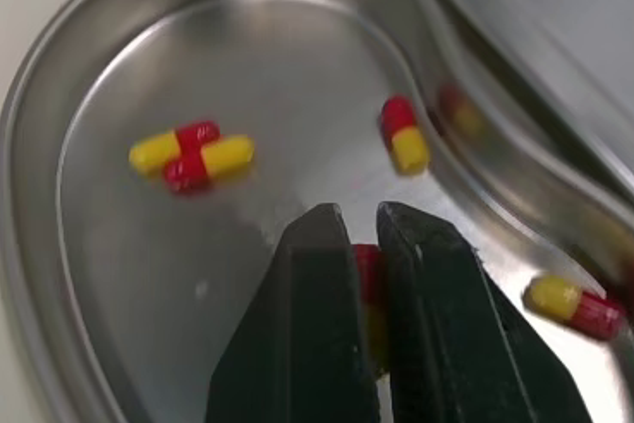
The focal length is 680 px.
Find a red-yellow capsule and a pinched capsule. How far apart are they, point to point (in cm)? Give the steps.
Red-yellow capsule: pixel (402, 136), depth ≈ 16.4 cm
Pinched capsule: pixel (560, 300), depth ≈ 14.2 cm
Gap across the image ≈ 4.6 cm
Depth gap = 16.4 − 14.2 = 2.2 cm
Total distance = √(gap across the image² + depth gap²) = √(4.6² + 2.2²) = 5.1 cm
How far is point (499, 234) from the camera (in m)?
0.152
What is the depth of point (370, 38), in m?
0.177
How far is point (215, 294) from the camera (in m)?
0.152
